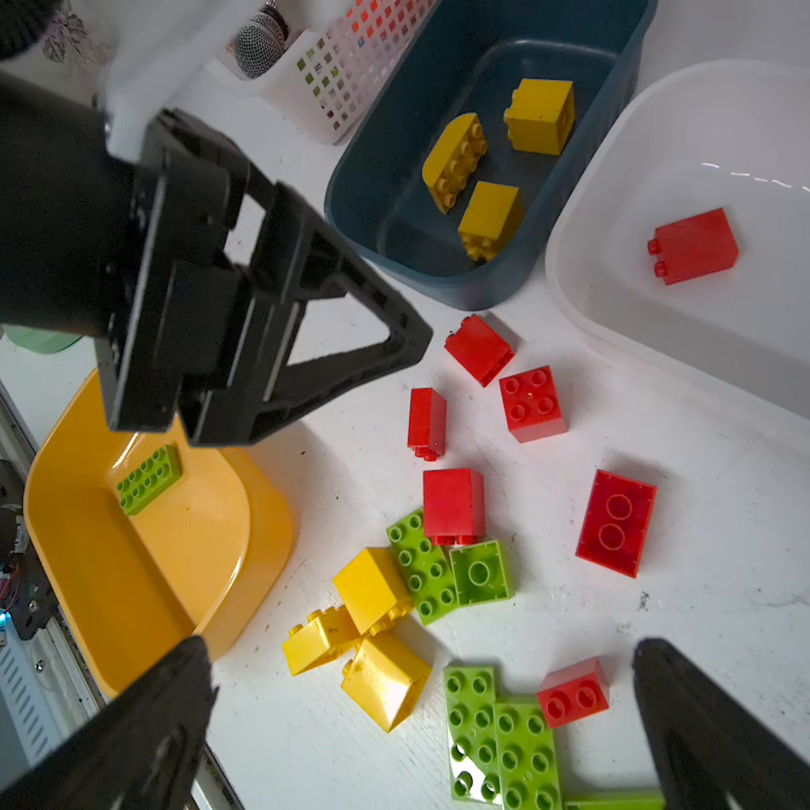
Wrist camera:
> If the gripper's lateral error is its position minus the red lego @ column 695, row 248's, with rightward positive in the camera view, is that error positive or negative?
negative
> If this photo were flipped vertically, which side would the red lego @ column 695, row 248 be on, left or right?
right
